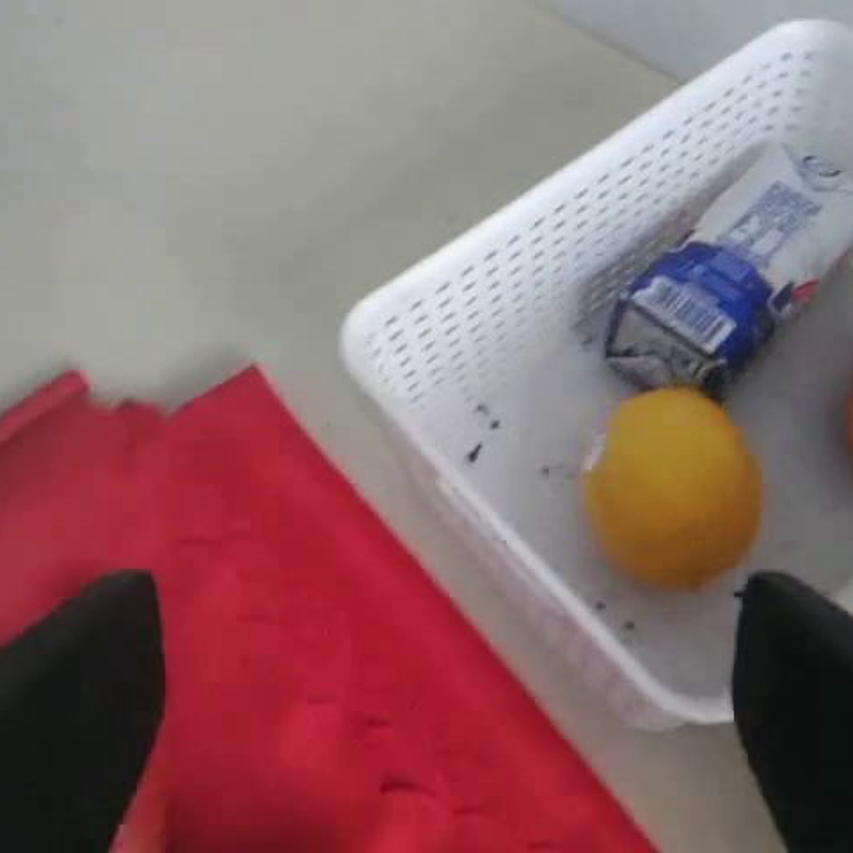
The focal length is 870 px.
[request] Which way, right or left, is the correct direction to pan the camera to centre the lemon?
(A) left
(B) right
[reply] (B) right
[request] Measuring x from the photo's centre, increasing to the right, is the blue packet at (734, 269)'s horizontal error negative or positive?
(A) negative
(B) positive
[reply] (B) positive
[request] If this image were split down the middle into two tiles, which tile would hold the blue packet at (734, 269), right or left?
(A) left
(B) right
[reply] (B) right
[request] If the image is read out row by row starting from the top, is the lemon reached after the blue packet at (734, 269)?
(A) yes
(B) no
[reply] (A) yes
